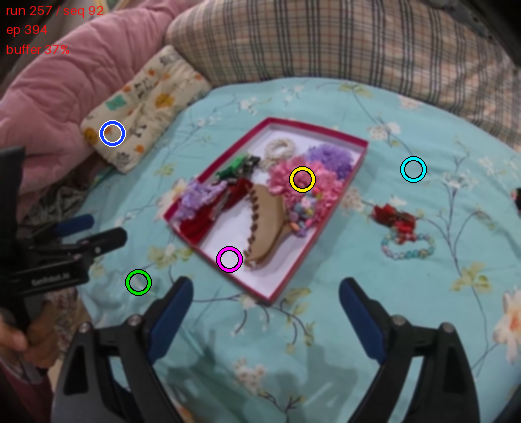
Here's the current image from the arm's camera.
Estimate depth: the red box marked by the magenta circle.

roughly 24.7 cm

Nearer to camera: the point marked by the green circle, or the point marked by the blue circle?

the point marked by the green circle

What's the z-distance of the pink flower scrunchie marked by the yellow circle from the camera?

roughly 23.8 cm

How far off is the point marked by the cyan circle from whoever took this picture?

roughly 26.0 cm

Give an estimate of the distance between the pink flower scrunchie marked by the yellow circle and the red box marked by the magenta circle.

roughly 13.5 cm

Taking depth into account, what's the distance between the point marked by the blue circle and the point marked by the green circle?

roughly 44.4 cm

